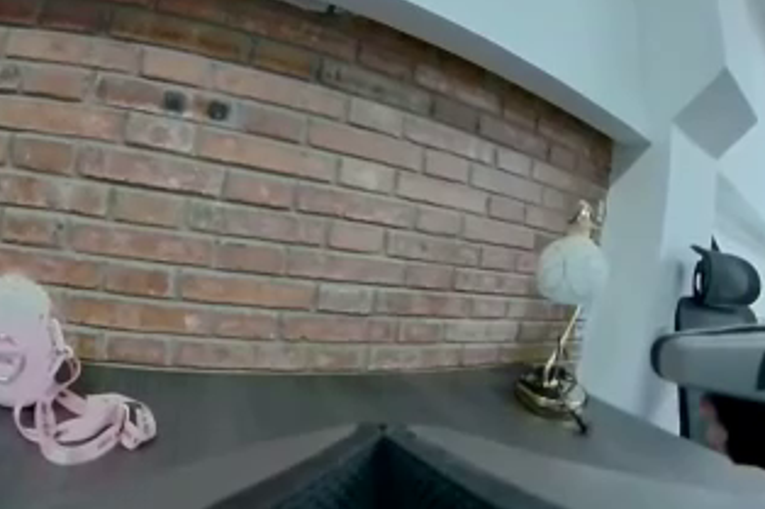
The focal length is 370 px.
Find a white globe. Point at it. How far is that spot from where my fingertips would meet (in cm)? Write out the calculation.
Where the fingertips would meet: at (412, 414), depth ≈ 11.0 cm
White globe: at (573, 269), depth ≈ 59.5 cm
Ahead = object depth - fingertip depth = 59.5 - 11.0 = 48.5 cm
Right of the fingertips ≈ 31.5 cm
Down from the fingertips ≈ -1.2 cm
Total distance = sqrt(ahead^2 + right^2 + down^2) = sqrt(48.5^2 + 31.5^2 + (-1.2)^2) = 57.8 cm
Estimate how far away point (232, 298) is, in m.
0.595
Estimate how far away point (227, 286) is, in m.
0.590
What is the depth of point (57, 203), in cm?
45.7
